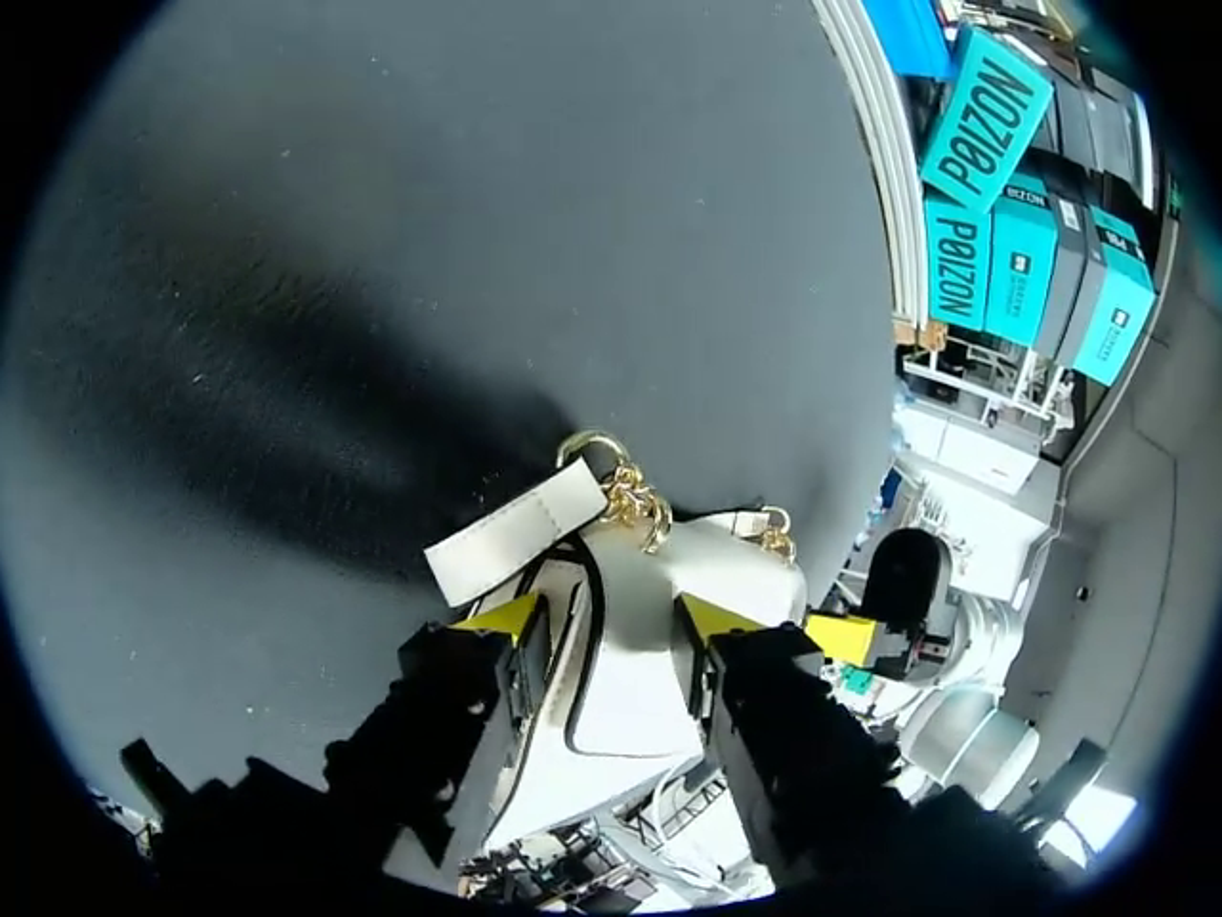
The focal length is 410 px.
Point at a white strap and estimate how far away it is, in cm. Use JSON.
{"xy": [482, 554], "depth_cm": 10.5}
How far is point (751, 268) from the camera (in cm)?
17.1
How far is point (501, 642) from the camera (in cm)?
7.8
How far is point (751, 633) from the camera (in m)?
0.09
